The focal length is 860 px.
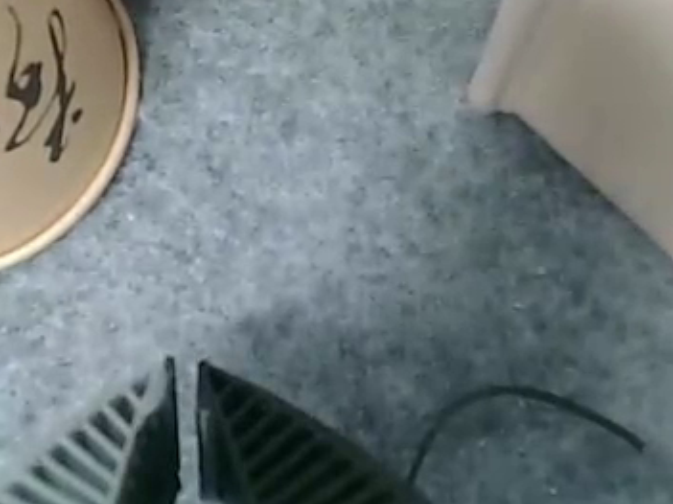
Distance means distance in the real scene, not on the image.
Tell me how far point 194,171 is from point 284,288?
29 mm

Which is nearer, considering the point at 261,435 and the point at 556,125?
the point at 261,435

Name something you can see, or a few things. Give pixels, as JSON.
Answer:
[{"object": "thin black cable", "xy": [518, 391]}]

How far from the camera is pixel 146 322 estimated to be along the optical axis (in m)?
0.158

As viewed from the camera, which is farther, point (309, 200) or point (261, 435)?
point (309, 200)

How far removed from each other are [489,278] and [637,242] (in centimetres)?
2.8

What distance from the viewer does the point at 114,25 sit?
159 mm

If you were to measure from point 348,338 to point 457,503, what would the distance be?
34 millimetres

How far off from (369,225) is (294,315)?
2.2 centimetres

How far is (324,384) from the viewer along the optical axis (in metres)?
0.156

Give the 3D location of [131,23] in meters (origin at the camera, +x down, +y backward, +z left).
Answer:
(-0.046, -0.169, 0.041)

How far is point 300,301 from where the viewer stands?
6.28 inches

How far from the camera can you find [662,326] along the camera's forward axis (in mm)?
159

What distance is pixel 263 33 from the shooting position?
0.172m

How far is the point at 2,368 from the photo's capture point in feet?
0.512

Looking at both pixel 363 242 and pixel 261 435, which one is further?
pixel 363 242

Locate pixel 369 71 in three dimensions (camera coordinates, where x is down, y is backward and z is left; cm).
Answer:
(-3.5, -17.0, -0.6)

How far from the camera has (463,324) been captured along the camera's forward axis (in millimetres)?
159
